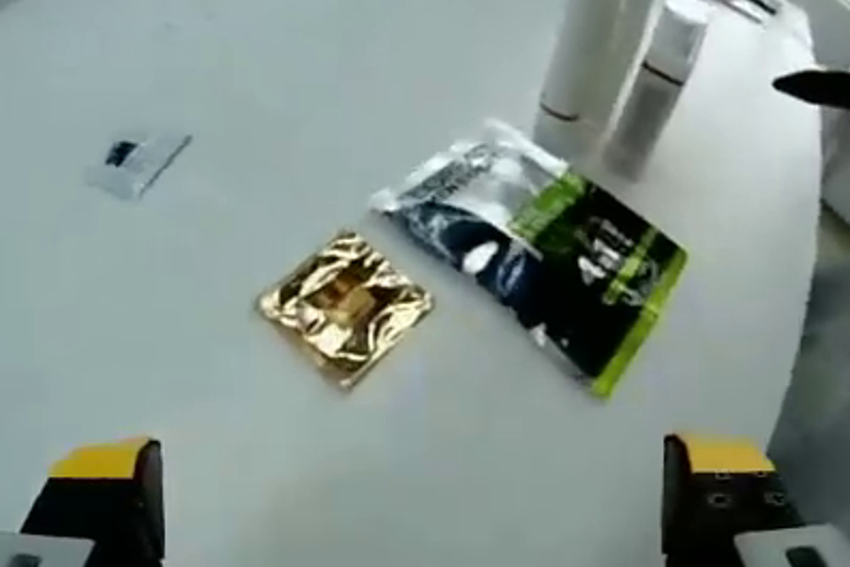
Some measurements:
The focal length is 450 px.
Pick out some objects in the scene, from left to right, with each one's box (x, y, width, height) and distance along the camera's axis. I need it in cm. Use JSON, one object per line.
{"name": "small white packet", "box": [86, 128, 105, 73], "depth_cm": 26.3}
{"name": "gold foil packet", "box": [257, 231, 175, 158], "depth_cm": 21.0}
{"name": "black and green pouch", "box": [373, 122, 314, 274], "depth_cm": 22.2}

